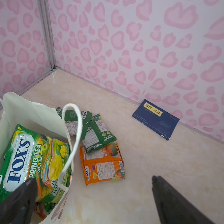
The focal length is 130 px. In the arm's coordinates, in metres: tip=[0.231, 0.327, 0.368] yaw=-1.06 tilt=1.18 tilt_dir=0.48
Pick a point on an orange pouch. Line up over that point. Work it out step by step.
Orange pouch: at (102, 168)
Going straight down, the gripper lands at: (83, 217)
Gap right in the image ≈ 0.055 m
Gap up in the image ≈ 0.118 m
Image right, in the arm's axes = (cos(yaw), sin(yaw)) = (cos(-1.06), sin(-1.06)) = (0.489, -0.872)
Image up, in the arm's axes = (-sin(yaw), cos(yaw)) = (0.872, 0.489)
Move = gap right * image right + gap up * image up = 0.055 * (0.489, -0.872) + 0.118 * (0.872, 0.489) = (0.130, 0.010) m
Goal = tip + move = (0.231, 0.327) + (0.130, 0.010) = (0.361, 0.337) m
Length of the move = sqrt(0.130^2 + 0.010^2) = 0.130 m
Lined up before moving (within 0.02 m)? 0.130 >= 0.02, so no
